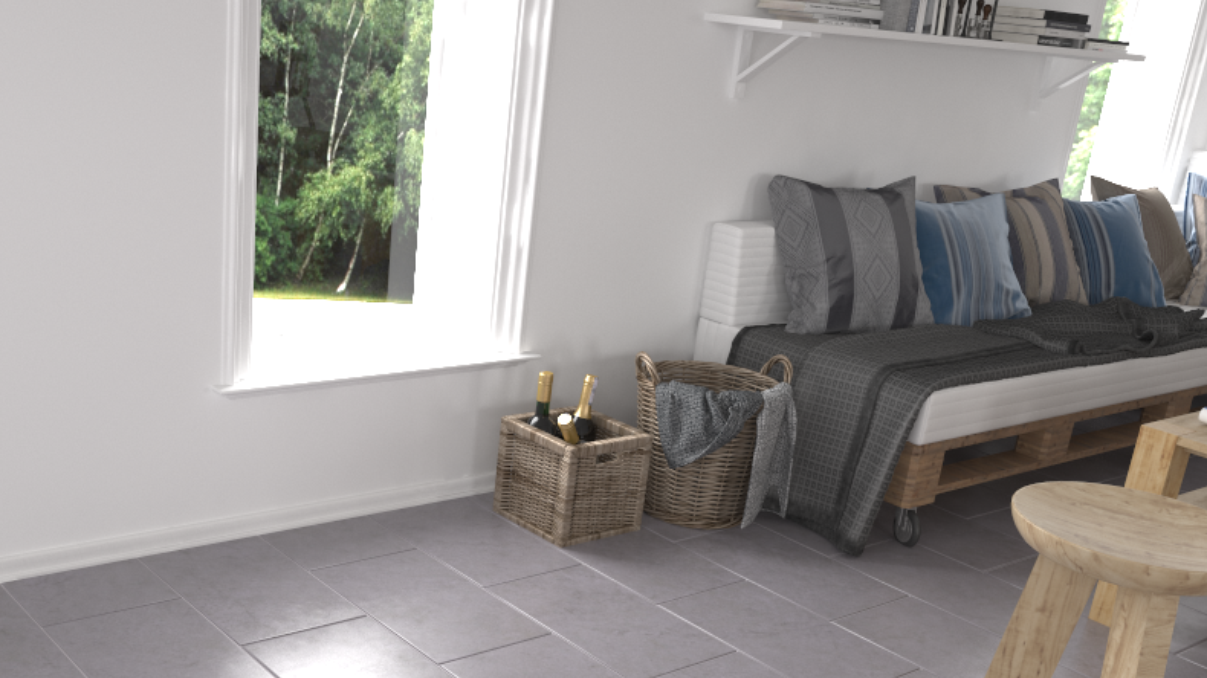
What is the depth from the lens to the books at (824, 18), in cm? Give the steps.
Edge pixels: (769, 14), (881, 19)
Physical size across the line of sight ≈ 30.4 cm
Size in pixels = √((881 − 769)² + (19 − 14)²) = 112 px
Focal length ≈ 1350 px
Depth = focal length × physical size ÷ size in pixels = 1350 × 30.4 ÷ 112 = 366.4 cm
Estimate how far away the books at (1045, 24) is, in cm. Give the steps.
Edge pixels: (993, 21), (1088, 23)
Physical size across the line of sight ≈ 29.9 cm
Size in pixels = √((1088 − 993)² + (23 − 21)²) = 95 px
Depth = focal length × physical size ÷ size in pixels = 1350 × 29.9 ÷ 95 = 424.9 cm
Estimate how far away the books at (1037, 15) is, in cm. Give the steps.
Edge pixels: (996, 10), (1088, 20)
Physical size across the line of sight ≈ 29.1 cm
Size in pixels = √((1088 − 996)² + (20 − 10)²) = 93 px
Depth = focal length × physical size ÷ size in pixels = 1350 × 29.1 ÷ 93 = 422.4 cm
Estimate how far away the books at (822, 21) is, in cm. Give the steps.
Edge pixels: (774, 17), (880, 24)
Physical size across the line of sight ≈ 29.1 cm
Size in pixels = √((880 − 774)² + (24 − 17)²) = 106 px
Depth = focal length × physical size ÷ size in pixels = 1350 × 29.1 ÷ 106 = 370.6 cm
